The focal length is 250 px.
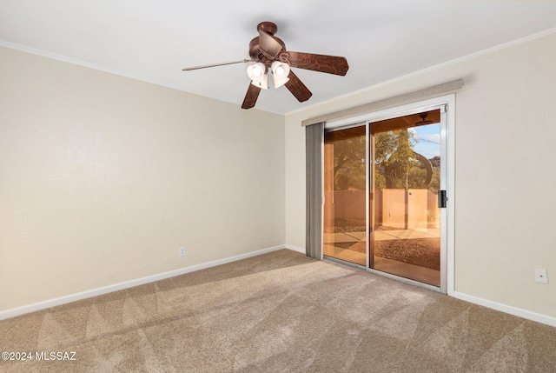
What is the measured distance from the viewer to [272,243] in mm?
4418

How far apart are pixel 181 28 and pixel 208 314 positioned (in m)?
2.57

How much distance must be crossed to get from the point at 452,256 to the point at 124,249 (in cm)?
372

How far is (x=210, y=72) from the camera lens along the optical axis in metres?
2.83

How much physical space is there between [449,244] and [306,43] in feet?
8.42

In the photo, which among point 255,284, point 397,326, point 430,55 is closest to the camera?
point 397,326

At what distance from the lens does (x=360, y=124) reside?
3555mm

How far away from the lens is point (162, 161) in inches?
126

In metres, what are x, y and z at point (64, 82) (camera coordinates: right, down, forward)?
(-2.21, -1.08, 2.54)

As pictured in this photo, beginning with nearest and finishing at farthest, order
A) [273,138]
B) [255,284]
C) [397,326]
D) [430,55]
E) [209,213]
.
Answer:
[397,326]
[430,55]
[255,284]
[209,213]
[273,138]

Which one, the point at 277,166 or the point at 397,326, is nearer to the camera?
the point at 397,326

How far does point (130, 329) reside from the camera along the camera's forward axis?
6.89 ft

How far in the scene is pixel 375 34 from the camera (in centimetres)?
215

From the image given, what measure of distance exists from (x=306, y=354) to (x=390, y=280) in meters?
1.82

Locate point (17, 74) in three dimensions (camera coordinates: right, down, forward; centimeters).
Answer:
(-246, -106, 232)

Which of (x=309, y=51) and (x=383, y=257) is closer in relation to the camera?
(x=309, y=51)

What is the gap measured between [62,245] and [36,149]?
3.27 ft

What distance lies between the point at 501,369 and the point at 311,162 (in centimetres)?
308

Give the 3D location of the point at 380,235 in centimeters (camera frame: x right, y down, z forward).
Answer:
(141, 67, 338)

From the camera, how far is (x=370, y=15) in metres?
1.91

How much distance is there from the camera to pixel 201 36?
215 centimetres

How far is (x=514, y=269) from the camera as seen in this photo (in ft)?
7.53

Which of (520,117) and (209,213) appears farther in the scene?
(209,213)
